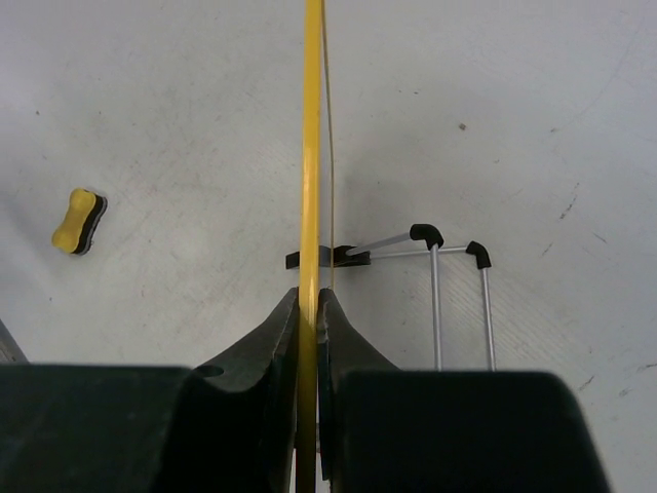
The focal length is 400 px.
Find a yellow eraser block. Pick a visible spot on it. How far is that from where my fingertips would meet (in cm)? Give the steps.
Where the fingertips would meet: at (311, 297), depth ≈ 14.9 cm
Yellow eraser block: at (87, 205), depth ≈ 44.3 cm
Ahead = object depth − fingertip depth = 44.3 − 14.9 = 29.4 cm
Right of the fingertips ≈ -26.2 cm
Down from the fingertips ≈ -6.8 cm
Total distance = √(ahead² + right² + down²) = √(29.4² + (-26.2)² + (-6.8)²) = 40.0 cm
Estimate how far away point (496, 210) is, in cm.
33.8
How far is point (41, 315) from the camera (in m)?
0.457
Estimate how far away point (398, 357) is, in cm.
34.0
